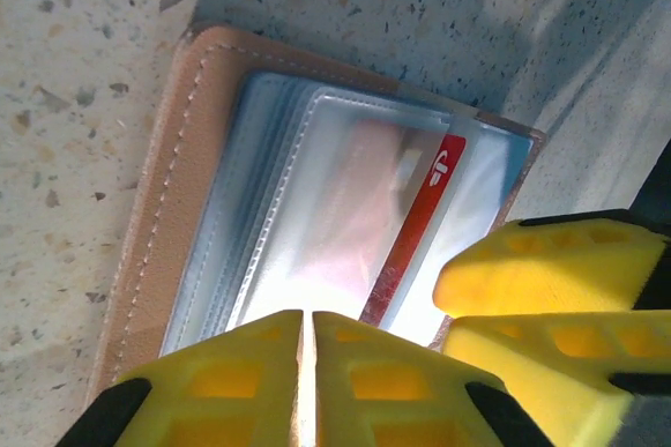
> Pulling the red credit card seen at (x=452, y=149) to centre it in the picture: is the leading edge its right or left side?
Left
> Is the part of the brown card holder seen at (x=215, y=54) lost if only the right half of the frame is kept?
Yes
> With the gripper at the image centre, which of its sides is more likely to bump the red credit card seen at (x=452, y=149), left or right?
Right
